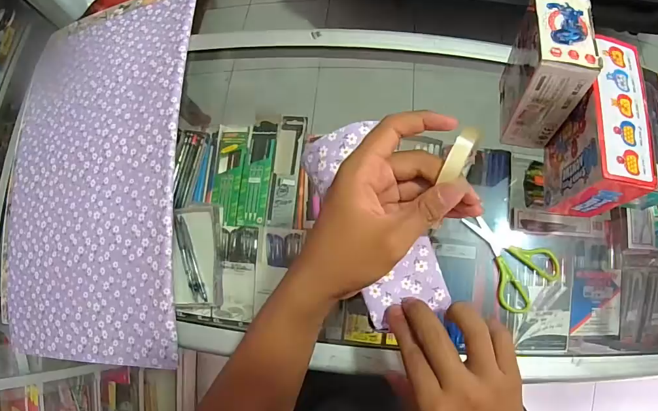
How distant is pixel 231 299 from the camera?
580 mm

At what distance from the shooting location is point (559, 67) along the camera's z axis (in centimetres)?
24.3

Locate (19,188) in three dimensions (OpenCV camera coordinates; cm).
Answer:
(-46.7, -3.7, 46.9)

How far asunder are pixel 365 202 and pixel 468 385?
0.141m

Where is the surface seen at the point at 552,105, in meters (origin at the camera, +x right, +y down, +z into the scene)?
(0.184, -0.088, 0.292)

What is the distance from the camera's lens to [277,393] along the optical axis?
304 millimetres

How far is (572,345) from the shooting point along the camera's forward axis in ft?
1.641

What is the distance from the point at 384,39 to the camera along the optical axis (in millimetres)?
439

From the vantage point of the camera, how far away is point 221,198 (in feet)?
2.079

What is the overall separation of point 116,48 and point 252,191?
1.034 ft

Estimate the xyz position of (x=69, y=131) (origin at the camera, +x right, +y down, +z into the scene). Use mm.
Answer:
(-369, -110, 477)

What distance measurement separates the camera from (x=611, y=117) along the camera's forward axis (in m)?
0.256

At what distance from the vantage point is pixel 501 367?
9.57 inches

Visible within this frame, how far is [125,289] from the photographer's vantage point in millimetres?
410
